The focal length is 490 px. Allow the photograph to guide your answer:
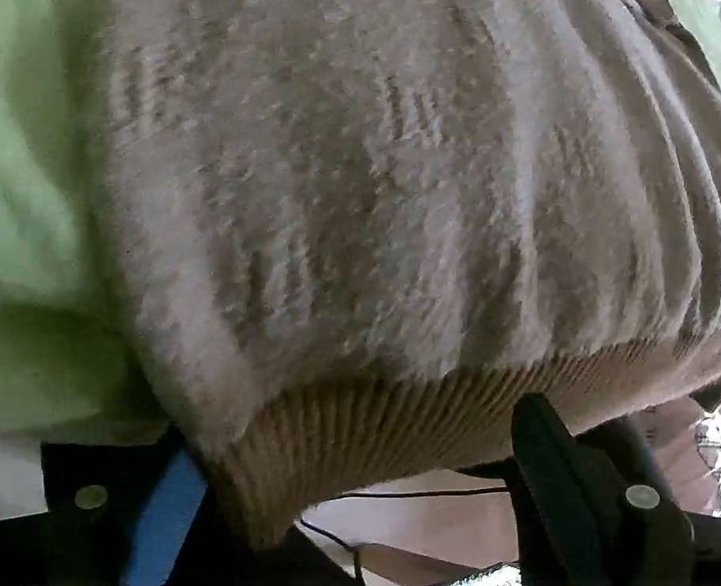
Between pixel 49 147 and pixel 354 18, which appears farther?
pixel 354 18

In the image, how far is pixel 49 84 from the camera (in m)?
0.071

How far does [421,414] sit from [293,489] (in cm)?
3.6

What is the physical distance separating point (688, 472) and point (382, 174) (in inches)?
46.89

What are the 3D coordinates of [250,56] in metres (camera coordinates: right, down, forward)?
(-0.022, -0.046, 0.085)

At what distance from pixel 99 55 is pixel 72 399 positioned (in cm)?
6.8

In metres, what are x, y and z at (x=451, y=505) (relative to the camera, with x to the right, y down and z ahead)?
(0.208, 0.493, 1.039)

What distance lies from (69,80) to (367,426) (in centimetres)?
9.8

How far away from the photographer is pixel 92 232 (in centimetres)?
7.5

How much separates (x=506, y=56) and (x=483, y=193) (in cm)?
5.3

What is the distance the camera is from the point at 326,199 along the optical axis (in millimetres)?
92

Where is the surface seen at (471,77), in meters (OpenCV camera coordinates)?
(0.029, -0.056, 0.116)

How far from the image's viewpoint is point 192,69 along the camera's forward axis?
79 millimetres

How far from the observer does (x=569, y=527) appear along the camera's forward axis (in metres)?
0.075

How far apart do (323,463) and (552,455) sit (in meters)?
0.052

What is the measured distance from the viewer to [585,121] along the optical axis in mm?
149

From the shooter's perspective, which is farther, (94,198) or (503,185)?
(503,185)

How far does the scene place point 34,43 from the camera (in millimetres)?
69

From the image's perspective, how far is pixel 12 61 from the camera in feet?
0.221

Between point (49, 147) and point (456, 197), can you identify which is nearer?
point (49, 147)

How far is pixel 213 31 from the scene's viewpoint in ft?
0.268
